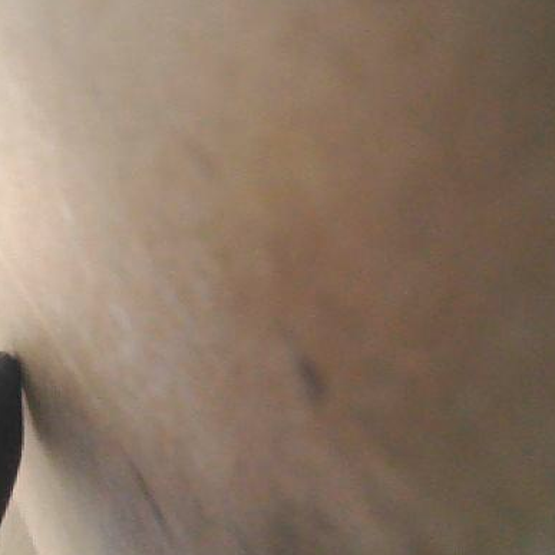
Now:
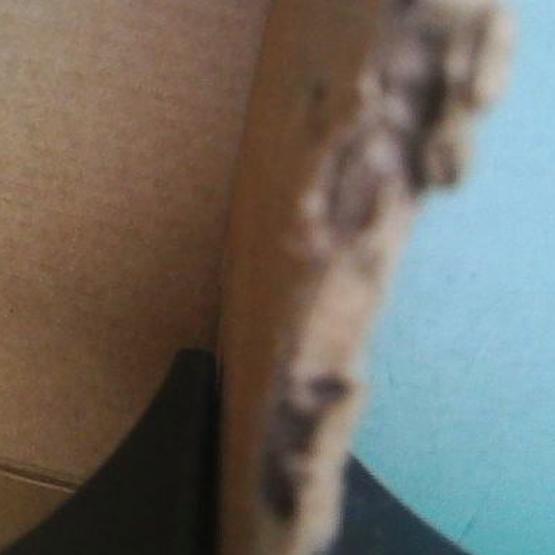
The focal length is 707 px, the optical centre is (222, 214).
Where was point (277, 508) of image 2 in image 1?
on the gripper
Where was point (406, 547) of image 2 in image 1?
on the gripper
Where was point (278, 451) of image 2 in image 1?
on the gripper
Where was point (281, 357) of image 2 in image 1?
moved
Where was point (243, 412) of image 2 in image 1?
on the gripper
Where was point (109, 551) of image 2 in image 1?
on the gripper
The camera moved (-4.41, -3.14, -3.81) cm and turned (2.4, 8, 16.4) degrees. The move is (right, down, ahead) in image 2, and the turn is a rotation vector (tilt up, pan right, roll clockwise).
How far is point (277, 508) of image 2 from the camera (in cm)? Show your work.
Same point in image 1: it moves with the camera, so can't triangulate
Depth ≈ 7.5 cm
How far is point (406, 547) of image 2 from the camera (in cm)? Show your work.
Same point in image 1: it moves with the camera, so can't triangulate
Depth ≈ 6.7 cm
